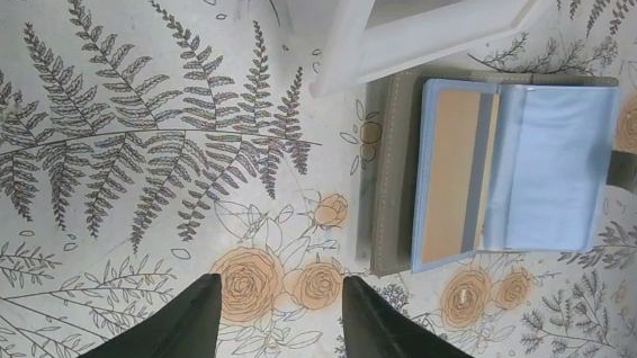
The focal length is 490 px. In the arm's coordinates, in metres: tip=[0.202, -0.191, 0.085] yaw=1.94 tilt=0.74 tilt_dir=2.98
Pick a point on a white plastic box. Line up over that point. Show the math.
White plastic box: at (387, 24)
Spot straight below the gripper: (211, 224)
Error right in the picture ≈ 0.059 m
Error up in the picture ≈ 0.082 m
Picture right, in the arm's axes = (cos(yaw), sin(yaw)) = (cos(1.94), sin(1.94)) = (-0.361, 0.933)
Picture up, in the arm's axes = (-sin(yaw), cos(yaw)) = (-0.933, -0.361)
Move = error right × picture right + error up × picture up = 0.059 × (-0.361, 0.933) + 0.082 × (-0.933, -0.361) = (-0.098, 0.025) m
Goal = tip + move = (0.202, -0.191) + (-0.098, 0.025) = (0.104, -0.166) m
Length of the move = √((-0.098)² + 0.025²) = 0.101 m
Lined up before moving (within 0.02 m)? 0.101 ≥ 0.02, so no
